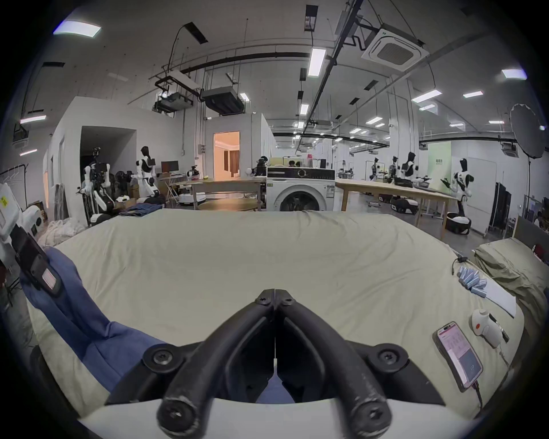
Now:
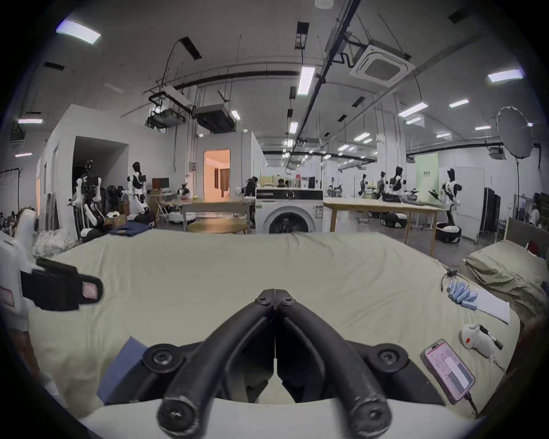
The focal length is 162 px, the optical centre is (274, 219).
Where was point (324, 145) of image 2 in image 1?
[335, 128]
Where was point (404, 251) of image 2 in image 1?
[416, 233]
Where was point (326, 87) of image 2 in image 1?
[337, 69]
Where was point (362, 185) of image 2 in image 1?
[374, 169]
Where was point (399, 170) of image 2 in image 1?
[412, 156]
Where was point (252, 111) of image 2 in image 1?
[261, 93]
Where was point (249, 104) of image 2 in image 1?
[258, 86]
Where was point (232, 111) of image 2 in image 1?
[241, 94]
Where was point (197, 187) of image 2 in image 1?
[207, 169]
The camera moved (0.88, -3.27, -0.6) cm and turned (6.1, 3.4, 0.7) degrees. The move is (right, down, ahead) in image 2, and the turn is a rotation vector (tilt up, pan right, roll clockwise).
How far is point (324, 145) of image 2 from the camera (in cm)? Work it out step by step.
Match in image 1: (335, 128)
Lens distortion: too large to triangulate
Depth by eye ≈ 749.7 cm
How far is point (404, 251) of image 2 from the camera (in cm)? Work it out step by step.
Match in image 1: (416, 233)
Lens distortion: too large to triangulate
Depth by eye ≈ 65.2 cm
